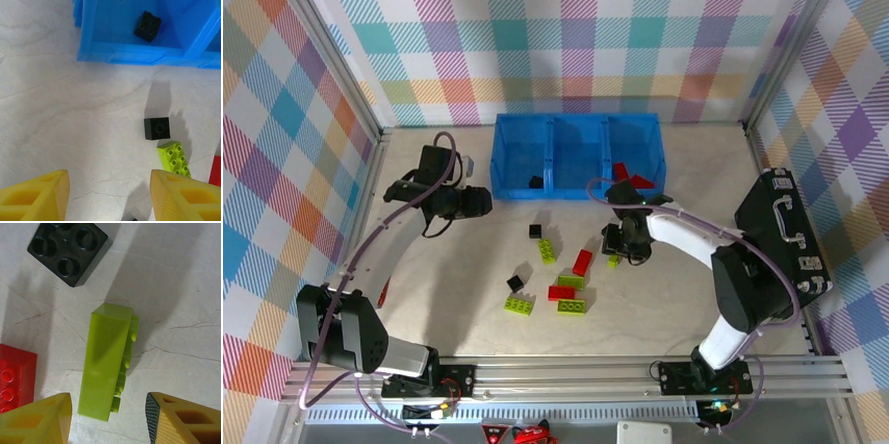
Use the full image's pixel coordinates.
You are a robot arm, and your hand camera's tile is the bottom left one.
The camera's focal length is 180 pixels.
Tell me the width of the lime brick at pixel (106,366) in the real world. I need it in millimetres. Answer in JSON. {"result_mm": 24}
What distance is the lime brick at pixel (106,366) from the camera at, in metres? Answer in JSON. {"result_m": 0.094}
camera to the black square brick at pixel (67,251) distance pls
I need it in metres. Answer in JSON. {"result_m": 0.091}
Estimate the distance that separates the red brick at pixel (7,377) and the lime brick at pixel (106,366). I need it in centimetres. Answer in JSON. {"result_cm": 7.3}
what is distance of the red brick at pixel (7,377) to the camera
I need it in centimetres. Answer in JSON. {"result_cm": 12.1}
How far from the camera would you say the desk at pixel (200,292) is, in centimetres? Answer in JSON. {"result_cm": 10.4}
